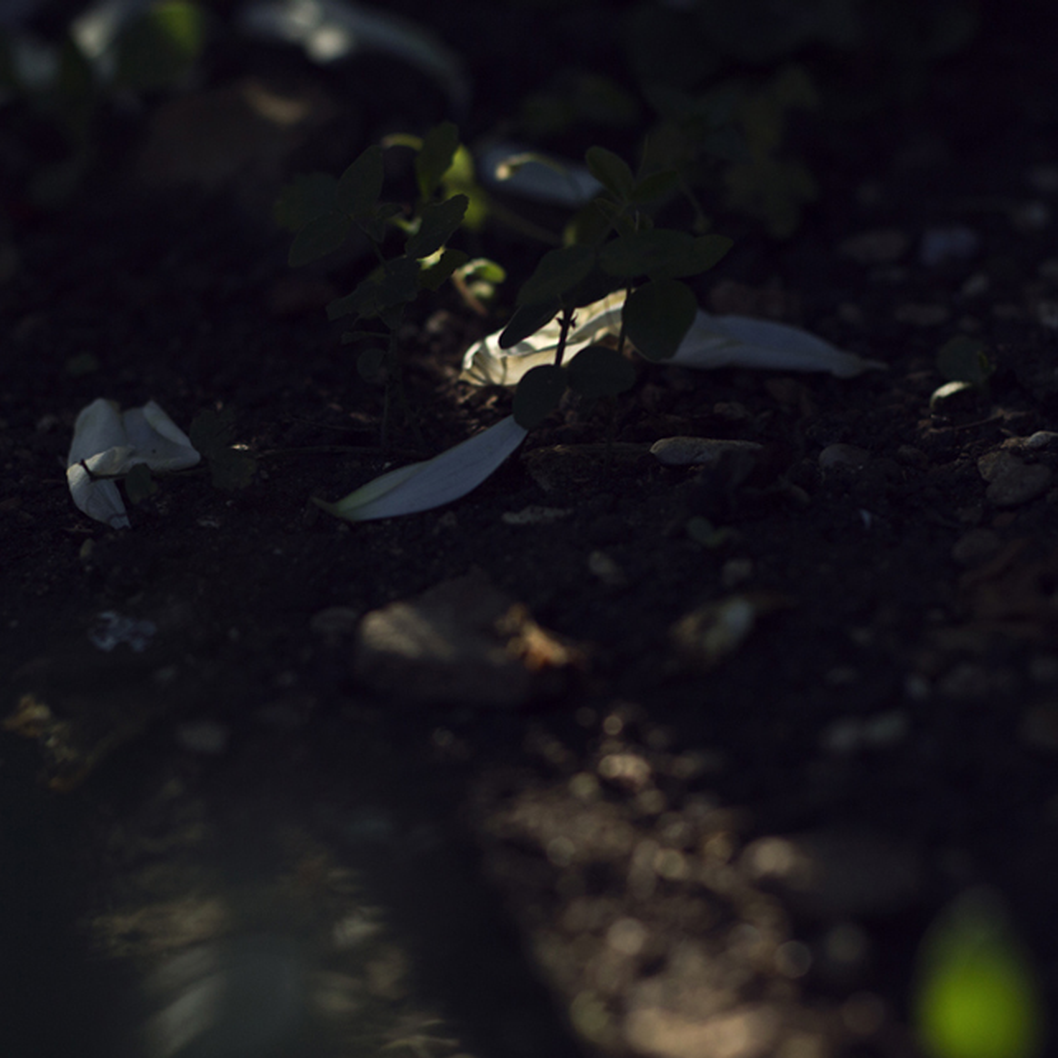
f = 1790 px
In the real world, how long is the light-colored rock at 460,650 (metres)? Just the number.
0.030

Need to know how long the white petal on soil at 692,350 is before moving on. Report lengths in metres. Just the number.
0.068

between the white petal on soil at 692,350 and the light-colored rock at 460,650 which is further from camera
white petal on soil

